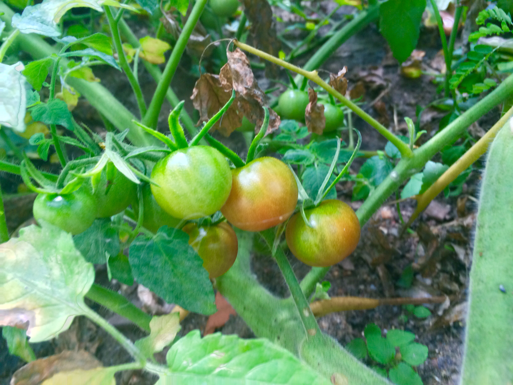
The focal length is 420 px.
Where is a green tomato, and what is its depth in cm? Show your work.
Position in the image: (192, 182)
Edges: (153, 195), (229, 169)
Apparent span = sqrt((229 - 153)**2 + (195 - 169)**2) = 80 px
Actual span ~ 2.8 cm
Distance from the camera = focal length * actual span / apparent span = 420 * 2.8 / 80 = 14.7 cm
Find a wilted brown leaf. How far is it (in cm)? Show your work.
Position in the image: (246, 90)
Edges: (226, 52), (269, 132)
Apparent span = sqrt((269 - 226)**2 + (132 - 52)**2) = 91 px
Actual span ~ 4.1 cm
Distance from the camera = focal length * actual span / apparent span = 420 * 4.1 / 91 = 18.9 cm
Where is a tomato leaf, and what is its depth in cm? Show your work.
Position in the image: (173, 270)
Edges: (138, 237), (215, 311)
Apparent span = sqrt((215 - 138)**2 + (311 - 237)**2) = 107 px
Actual span ~ 4.1 cm
Distance from the camera = focal length * actual span / apparent span = 420 * 4.1 / 107 = 16.1 cm
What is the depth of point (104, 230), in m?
0.17
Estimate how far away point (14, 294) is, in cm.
13.9
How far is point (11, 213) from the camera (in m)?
0.28
